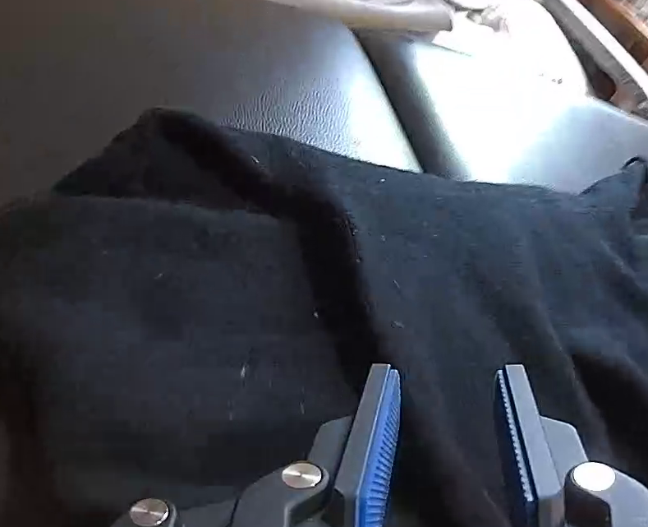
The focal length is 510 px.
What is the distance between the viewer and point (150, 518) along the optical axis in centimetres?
7.3

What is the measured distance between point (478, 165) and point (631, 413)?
0.604 ft

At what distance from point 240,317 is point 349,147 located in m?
0.146

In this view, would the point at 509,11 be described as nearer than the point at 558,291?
No

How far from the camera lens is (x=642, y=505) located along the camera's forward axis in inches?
2.32

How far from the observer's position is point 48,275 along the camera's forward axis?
133 mm

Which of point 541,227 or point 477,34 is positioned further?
point 477,34

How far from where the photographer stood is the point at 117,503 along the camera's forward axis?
0.107 metres

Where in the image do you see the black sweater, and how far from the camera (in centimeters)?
[310,296], 16.7 centimeters

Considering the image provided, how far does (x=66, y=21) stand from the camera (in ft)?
0.817

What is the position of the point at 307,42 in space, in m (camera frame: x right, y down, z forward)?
(-0.017, -0.150, 0.325)

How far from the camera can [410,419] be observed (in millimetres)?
145

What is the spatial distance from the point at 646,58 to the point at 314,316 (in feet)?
4.454

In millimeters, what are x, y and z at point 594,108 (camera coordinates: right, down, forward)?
(288, -171, 474)

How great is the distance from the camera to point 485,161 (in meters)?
0.313

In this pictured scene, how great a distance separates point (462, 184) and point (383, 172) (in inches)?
1.77

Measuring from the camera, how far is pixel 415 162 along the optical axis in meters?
0.287

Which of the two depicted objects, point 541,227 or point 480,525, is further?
point 541,227
